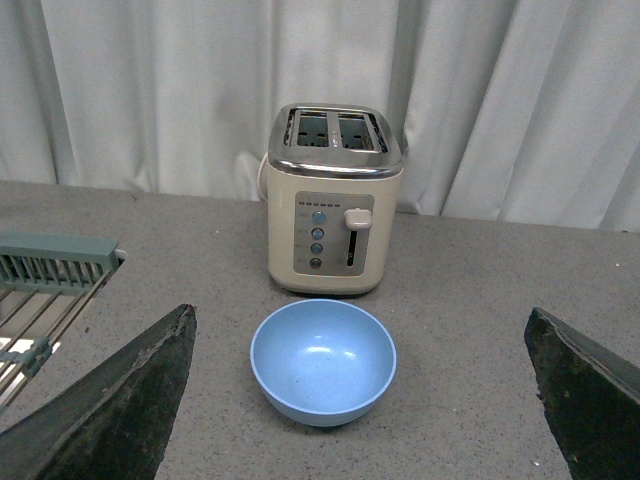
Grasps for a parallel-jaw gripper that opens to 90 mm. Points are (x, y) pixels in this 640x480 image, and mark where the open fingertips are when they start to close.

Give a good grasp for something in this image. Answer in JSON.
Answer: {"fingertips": [[239, 380], [295, 375]]}

